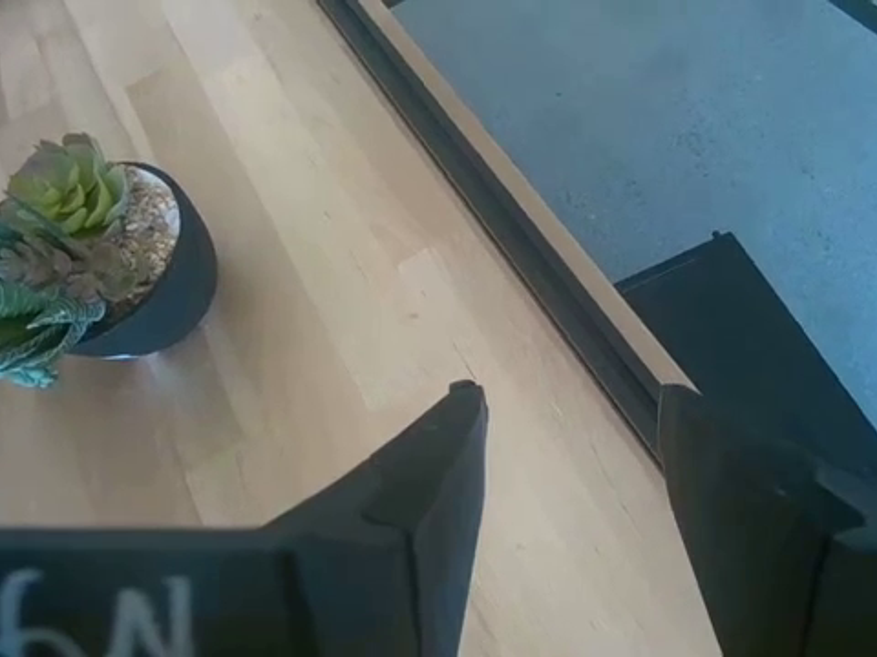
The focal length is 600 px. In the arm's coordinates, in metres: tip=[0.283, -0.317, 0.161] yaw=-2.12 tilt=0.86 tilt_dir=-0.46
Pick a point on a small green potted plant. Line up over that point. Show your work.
Small green potted plant: at (101, 256)
Spot straight below the gripper: (573, 553)
Error right in the image ≈ -0.203 m
Error up in the image ≈ 0.116 m
Image right, in the arm's axes = (cos(yaw), sin(yaw)) = (cos(-2.12), sin(-2.12)) = (-0.522, -0.853)
Image up, in the arm's axes = (-sin(yaw), cos(yaw)) = (0.853, -0.522)
Move = error right × image right + error up × image up = -0.203 × (-0.522, -0.853) + 0.116 × (0.853, -0.522) = (0.205, 0.113) m
Target = tip + move = (0.283, -0.317) + (0.205, 0.113) = (0.488, -0.204) m
Distance to move = √(0.205² + 0.113²) = 0.234 m
Lined up already (within 0.02 m)? 0.234 ≥ 0.02, so no
